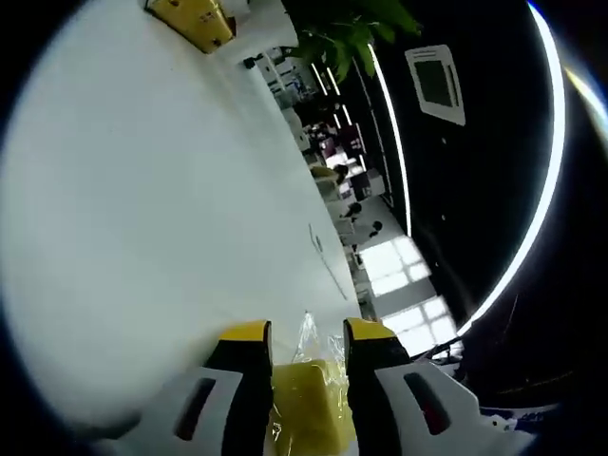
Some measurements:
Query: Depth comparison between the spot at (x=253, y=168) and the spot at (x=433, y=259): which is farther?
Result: spot at (x=433, y=259)
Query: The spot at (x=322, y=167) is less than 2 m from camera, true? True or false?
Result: False.
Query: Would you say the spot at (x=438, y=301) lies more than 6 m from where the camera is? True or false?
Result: False.
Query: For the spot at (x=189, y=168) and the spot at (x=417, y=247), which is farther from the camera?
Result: spot at (x=417, y=247)
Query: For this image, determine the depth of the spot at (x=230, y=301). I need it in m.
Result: 0.09
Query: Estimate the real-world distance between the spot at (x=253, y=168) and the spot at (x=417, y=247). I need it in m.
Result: 6.13
